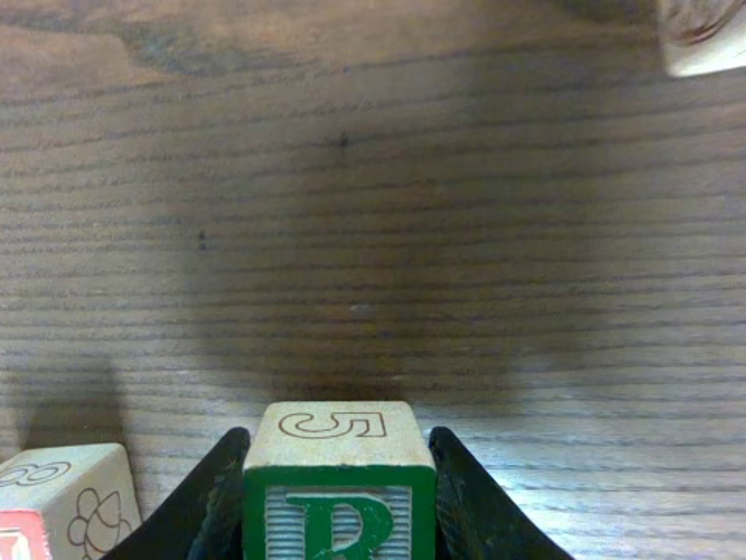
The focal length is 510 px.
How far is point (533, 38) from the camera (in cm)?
9.9
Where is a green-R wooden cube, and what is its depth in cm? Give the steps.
Pixel: (338, 465)
Edge pixels: (244, 480), (435, 480)
Span in pixels = 435 − 244 = 191 px
Physical span ≈ 2.8 cm
Distance from the camera = focal length × physical span / span in pixels = 510 × 2.8 / 191 = 7.5 cm
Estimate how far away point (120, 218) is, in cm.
11.7
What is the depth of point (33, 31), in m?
0.115
